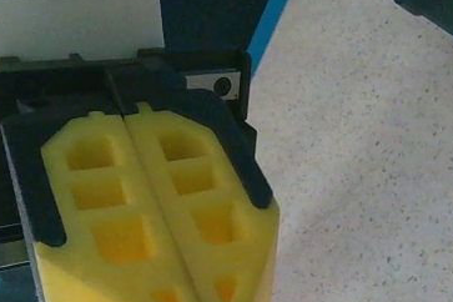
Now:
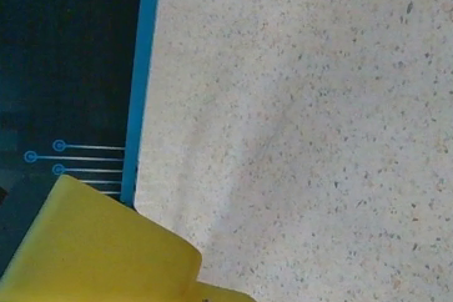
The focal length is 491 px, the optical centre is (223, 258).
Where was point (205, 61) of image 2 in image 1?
[282, 139]
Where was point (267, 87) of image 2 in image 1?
[338, 167]
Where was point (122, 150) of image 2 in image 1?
hidden
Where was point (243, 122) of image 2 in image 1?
[307, 195]
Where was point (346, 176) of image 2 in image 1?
[400, 253]
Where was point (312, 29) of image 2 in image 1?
[395, 121]
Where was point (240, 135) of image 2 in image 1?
[300, 206]
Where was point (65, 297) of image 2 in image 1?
moved
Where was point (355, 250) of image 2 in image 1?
out of view
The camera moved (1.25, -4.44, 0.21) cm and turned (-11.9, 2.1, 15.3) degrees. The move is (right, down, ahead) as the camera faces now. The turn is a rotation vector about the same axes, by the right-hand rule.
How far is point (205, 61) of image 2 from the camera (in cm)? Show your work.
In image 1: (282, 139)
Lens distortion: small
Corrected for the turn = (282, 139) rotated by (11.9, -2.1, -15.3) degrees = (218, 15)
Shift in y = 15 - 61 = -46 px
Pixels from centre = 15 - 258 = -243 px
Depth = (focal length * move down - pixels from centre * move ahead) / shift = (491 * (-4.44) - (-243) * 0.21) / (-46) = (-2180.04 - (-51.03)) / (-46) = -2129.01 / (-46) = 46.3 cm
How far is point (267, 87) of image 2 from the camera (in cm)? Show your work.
In image 1: (338, 167)
Lens distortion: small
Corrected for the turn = (338, 167) rotated by (11.9, -2.1, -15.3) degrees = (283, 31)
Shift in y = 31 - 87 = -56 px
Pixels from centre = 31 - 258 = -227 px
Depth = (focal length * move down - pixels from centre * move ahead) / shift = (491 * (-4.44) - (-227) * 0.21) / (-56) = (-2180.04 - (-47.67)) / (-56) = -2132.37 / (-56) = 38.1 cm
